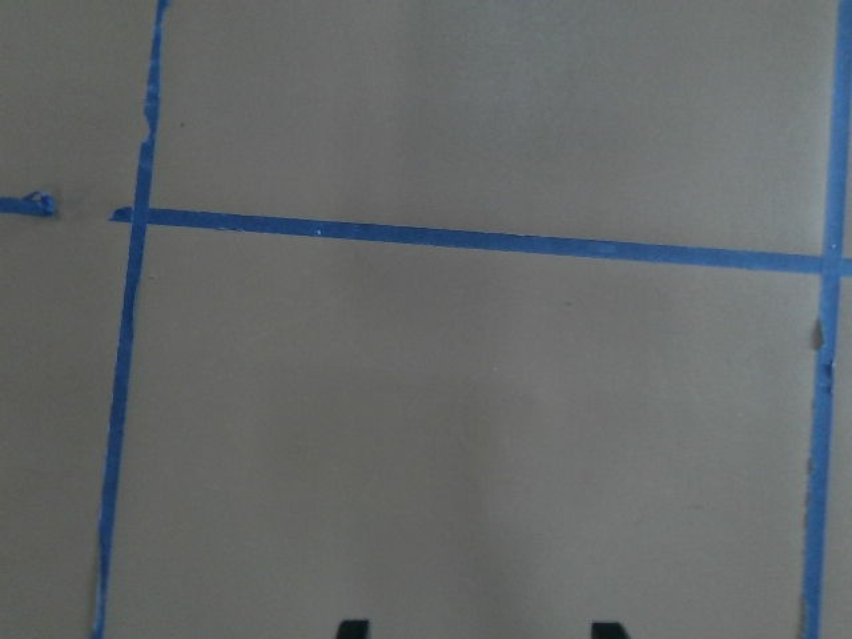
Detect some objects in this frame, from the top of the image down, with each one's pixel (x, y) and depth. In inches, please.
- blue tape: [37, 204], 15.2 in
- blue tape: [747, 260], 13.6 in
- blue tape: [834, 265], 13.4 in
- blue tape: [117, 417], 14.8 in

